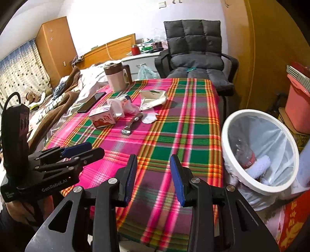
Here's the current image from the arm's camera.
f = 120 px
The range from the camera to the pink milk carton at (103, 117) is 32.2 cm.
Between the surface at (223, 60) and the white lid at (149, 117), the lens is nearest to the white lid at (149, 117).
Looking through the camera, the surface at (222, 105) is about 72.5 cm away.
